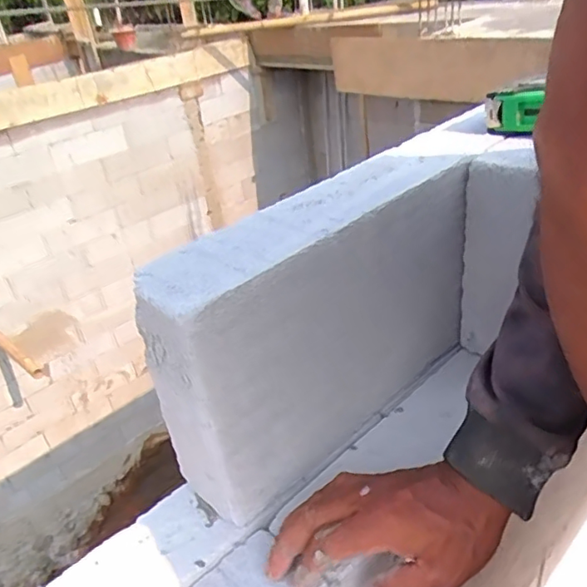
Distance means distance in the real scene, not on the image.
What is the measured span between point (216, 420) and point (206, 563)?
4.75 inches

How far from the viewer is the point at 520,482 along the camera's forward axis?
353mm

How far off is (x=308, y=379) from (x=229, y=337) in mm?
99

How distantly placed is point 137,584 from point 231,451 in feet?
0.40

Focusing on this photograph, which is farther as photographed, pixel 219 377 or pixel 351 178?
pixel 351 178

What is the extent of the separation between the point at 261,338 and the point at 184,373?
54 millimetres

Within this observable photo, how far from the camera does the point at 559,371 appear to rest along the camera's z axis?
1.119 ft

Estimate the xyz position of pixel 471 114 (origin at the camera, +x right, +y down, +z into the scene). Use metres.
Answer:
(0.181, -0.182, 0.560)

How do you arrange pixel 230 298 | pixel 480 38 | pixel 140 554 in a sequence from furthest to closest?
pixel 480 38 > pixel 140 554 > pixel 230 298

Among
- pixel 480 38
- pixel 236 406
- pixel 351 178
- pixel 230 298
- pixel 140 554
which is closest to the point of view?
pixel 230 298

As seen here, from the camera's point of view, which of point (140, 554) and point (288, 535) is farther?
point (140, 554)

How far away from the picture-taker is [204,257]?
36.9 centimetres

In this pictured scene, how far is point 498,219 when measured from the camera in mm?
505

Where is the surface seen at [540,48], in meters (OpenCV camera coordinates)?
(1.089, -1.078, 2.424)

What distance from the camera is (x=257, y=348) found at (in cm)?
36.5

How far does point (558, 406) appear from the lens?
0.34 metres

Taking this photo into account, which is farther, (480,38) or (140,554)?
(480,38)

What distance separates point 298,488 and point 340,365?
0.10 metres

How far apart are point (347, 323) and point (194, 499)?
0.19 meters

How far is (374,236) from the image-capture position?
0.41 meters

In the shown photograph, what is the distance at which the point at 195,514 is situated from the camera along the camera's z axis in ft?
1.42

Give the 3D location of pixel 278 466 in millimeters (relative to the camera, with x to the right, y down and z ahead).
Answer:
(-12, 132, 420)

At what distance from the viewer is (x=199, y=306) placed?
0.32 m
